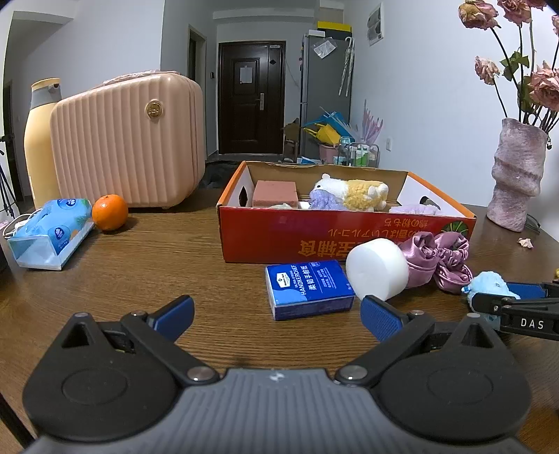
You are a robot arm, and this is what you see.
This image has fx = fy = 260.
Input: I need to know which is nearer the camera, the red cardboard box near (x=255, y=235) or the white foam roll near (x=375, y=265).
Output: white foam roll
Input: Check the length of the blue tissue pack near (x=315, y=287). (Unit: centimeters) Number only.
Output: 7
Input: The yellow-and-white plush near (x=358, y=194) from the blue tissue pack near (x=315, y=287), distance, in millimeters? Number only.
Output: 226
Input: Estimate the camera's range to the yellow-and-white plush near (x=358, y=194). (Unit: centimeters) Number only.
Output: 40
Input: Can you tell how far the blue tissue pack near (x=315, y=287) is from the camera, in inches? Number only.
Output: 9
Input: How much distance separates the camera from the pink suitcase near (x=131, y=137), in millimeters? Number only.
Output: 357
